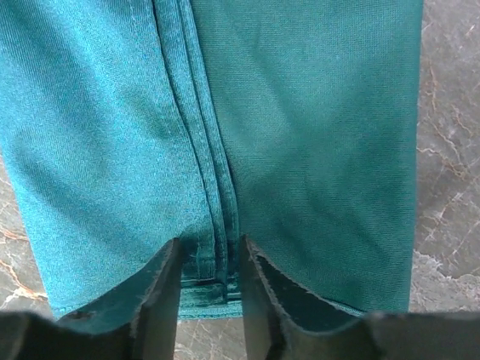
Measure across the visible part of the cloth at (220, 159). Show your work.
Real span ≈ 15.8 cm
Opposite edges: (3, 159), (414, 159)
Apparent span = 414 − 3 = 411 px
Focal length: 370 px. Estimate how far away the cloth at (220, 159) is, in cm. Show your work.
Depth = focal length × real span / apparent span = 370 × 15.8 / 411 = 14.2 cm
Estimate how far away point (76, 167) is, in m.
0.14
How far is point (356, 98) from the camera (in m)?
0.14
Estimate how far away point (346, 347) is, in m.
0.04
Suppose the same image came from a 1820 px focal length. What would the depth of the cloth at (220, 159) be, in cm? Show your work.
Depth = focal length × real span / apparent span = 1820 × 15.8 / 411 = 70.0 cm
